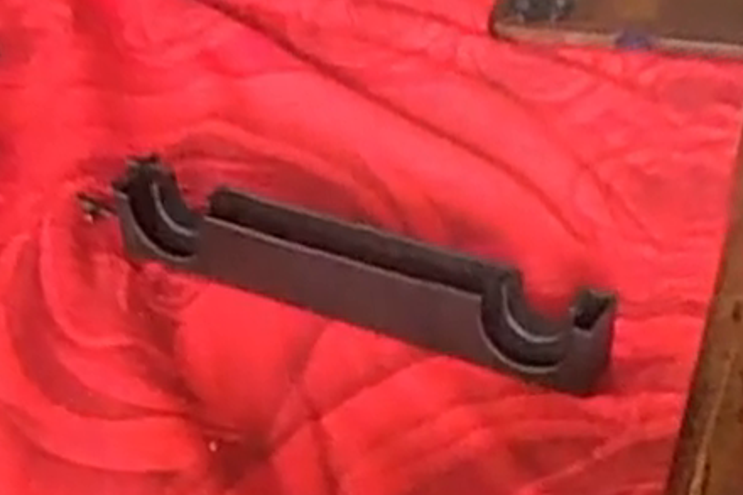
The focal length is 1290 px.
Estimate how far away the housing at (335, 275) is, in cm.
48.0
